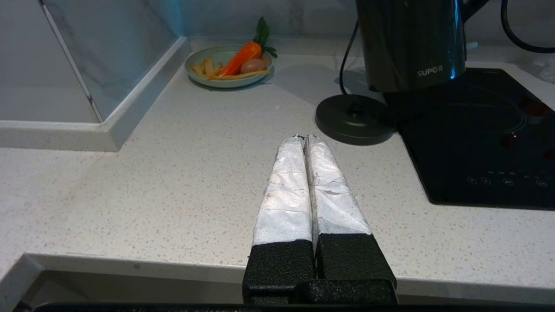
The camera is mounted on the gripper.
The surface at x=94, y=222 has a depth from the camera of 34.8 cm.
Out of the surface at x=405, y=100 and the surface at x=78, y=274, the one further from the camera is the surface at x=405, y=100.
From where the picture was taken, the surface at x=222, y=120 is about 51.1 cm away.
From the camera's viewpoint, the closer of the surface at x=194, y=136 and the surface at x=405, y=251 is the surface at x=405, y=251.
